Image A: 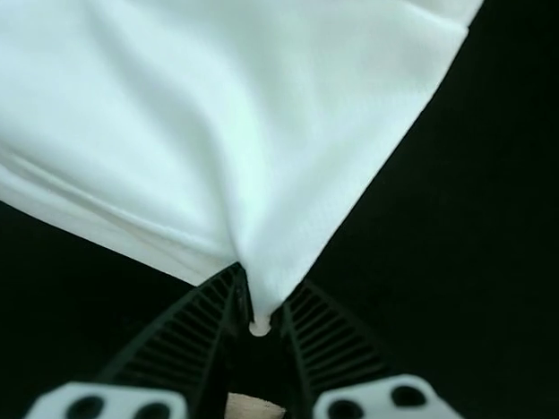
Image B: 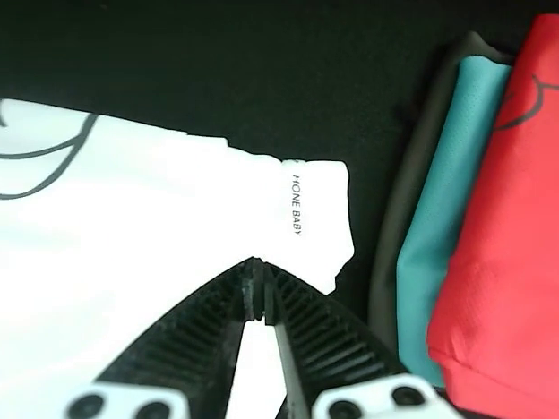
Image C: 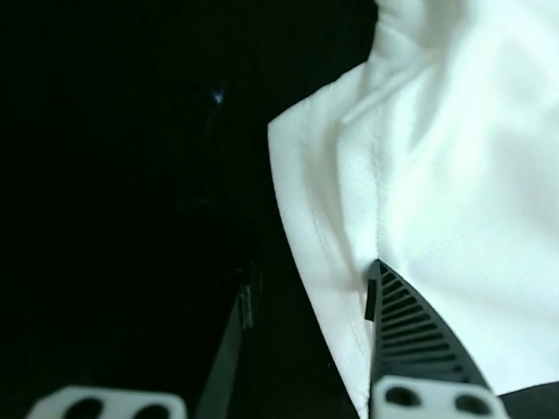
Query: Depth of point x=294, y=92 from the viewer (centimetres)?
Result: ~11.3 cm
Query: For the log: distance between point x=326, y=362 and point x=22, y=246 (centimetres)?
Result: ~10.9 cm
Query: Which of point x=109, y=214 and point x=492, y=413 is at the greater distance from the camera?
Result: point x=109, y=214
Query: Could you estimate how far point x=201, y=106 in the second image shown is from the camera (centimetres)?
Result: ~19.1 cm
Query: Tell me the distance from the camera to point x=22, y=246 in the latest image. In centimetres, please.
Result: ~13.2 cm
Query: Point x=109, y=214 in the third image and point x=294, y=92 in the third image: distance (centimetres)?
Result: ~6.8 cm
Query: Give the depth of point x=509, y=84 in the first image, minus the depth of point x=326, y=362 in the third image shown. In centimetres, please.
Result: -2.6 cm
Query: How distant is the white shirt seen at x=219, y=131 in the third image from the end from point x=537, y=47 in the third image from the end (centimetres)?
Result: ~9.4 cm
